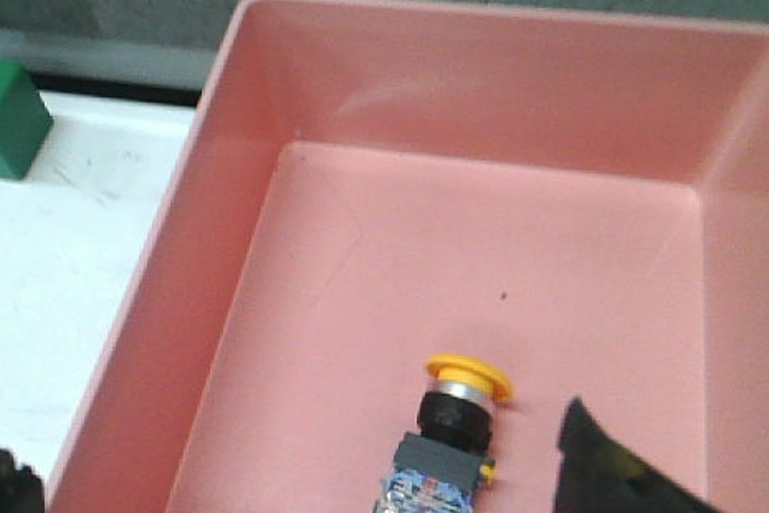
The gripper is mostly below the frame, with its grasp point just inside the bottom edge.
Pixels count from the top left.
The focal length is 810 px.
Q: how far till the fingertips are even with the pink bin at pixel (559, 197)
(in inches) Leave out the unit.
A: 12.2
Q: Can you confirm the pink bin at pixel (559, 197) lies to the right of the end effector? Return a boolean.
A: true
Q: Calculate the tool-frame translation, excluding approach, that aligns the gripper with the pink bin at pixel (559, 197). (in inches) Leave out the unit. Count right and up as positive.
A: [5.5, -1.5]
